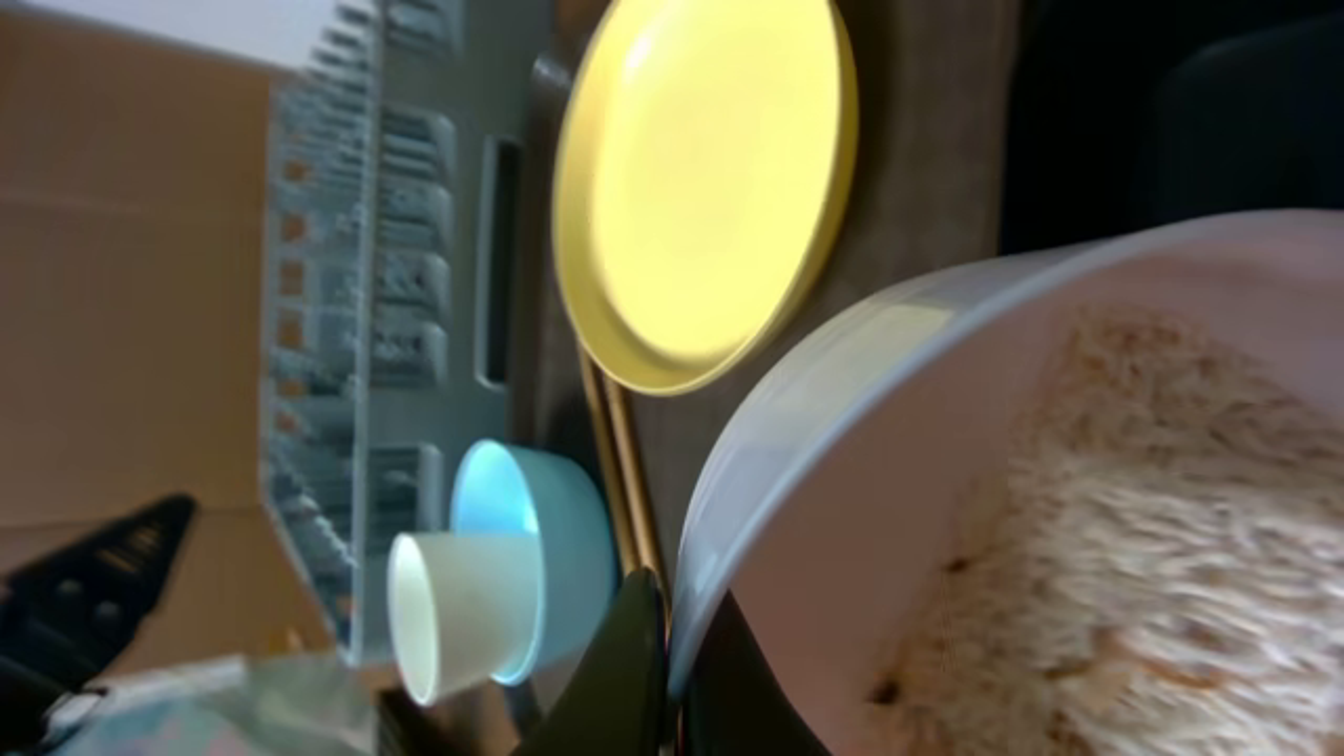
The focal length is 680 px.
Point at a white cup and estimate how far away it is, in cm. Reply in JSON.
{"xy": [465, 578], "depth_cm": 31.0}
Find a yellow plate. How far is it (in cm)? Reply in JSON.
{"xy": [710, 116], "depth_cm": 27.7}
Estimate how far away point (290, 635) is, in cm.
93.3
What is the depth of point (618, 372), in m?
0.307
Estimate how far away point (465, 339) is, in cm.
40.0
